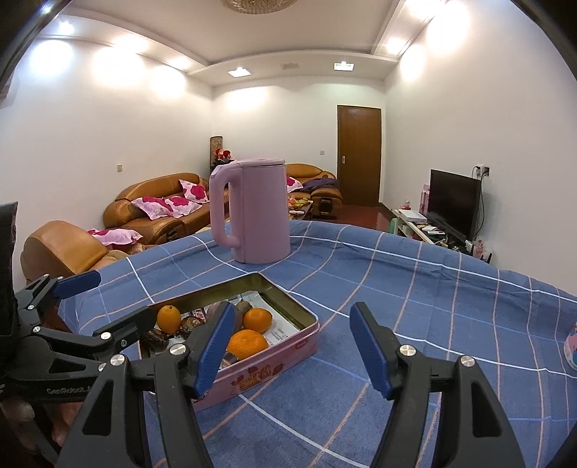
How far is the tall pink kettle at (252, 211) from where the picture was taken? (in centimetres) Spell it out. Answer: forty-three centimetres
Find the distance between the pink rectangular tin at (274, 366) and the camera. (in centimetres) Spell it out. Answer: twenty-one centimetres
What depth would a depth sensor at the camera report for the surface at (279, 94)? (in centimetres) Spell it out. Answer: three hundred sixty-seven centimetres
Need depth of the television at (452, 202) from the camera. (in centimetres) Spell it out. Answer: one hundred forty-one centimetres
